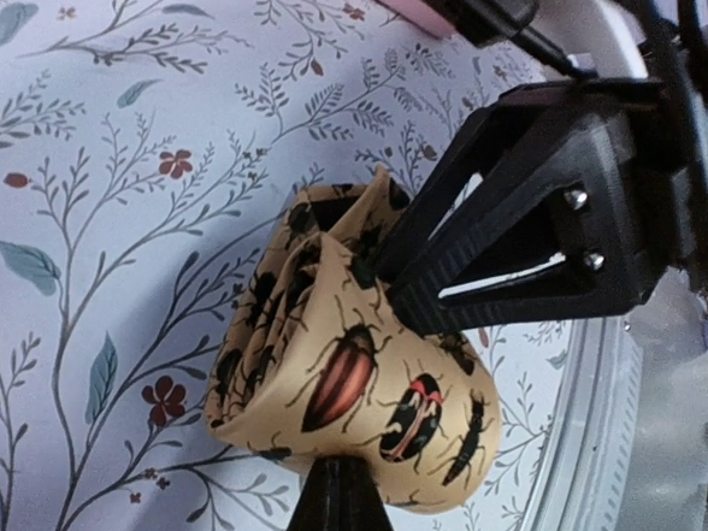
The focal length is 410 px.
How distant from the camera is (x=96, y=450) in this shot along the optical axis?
10.0 centimetres

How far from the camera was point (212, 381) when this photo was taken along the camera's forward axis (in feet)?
0.40

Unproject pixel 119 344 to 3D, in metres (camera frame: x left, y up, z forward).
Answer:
(0.075, -0.026, 0.115)

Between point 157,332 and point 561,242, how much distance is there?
132 mm

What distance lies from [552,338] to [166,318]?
0.737 ft

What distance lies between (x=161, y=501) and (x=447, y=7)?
181 mm

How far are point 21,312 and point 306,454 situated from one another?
9.9cm

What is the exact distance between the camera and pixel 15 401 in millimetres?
90

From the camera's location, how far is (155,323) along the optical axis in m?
0.12

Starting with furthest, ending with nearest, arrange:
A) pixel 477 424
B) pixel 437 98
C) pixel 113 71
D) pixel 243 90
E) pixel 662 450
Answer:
1. pixel 662 450
2. pixel 437 98
3. pixel 243 90
4. pixel 113 71
5. pixel 477 424

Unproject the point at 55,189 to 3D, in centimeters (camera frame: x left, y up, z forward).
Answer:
(10.4, 2.7, 11.6)

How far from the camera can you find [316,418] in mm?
93

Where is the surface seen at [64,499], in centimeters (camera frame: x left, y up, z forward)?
(8.7, -7.1, 8.9)

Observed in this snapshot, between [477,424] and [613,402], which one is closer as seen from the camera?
[477,424]

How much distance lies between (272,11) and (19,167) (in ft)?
0.53

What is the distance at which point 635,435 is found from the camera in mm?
276

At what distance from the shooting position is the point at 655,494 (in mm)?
281

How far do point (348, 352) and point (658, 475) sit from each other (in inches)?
15.81

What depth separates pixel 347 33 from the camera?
0.760 feet

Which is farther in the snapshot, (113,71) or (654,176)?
(113,71)

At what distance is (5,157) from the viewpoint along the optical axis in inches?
4.23

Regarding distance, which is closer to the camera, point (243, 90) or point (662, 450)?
point (243, 90)

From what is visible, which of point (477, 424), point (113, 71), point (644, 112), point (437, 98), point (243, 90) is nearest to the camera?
point (644, 112)
